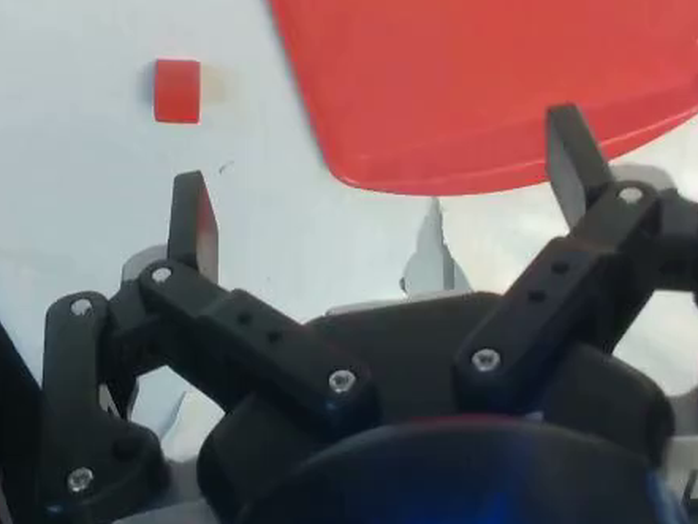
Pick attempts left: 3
Depth of the small red block seen at (176, 91) from the viewer, in cm? Return JSON. -> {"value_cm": 60.3}
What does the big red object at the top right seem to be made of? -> It seems to be made of smooth plastic.
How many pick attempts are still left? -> 3 pick attempts
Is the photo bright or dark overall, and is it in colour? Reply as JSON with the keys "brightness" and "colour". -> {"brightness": "bright", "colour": true}
Teleop here, how wide is the small red block seen at (176, 91) so I can set the jaws, in cm? Return JSON. -> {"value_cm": 2.9}
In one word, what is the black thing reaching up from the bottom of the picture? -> Gripper
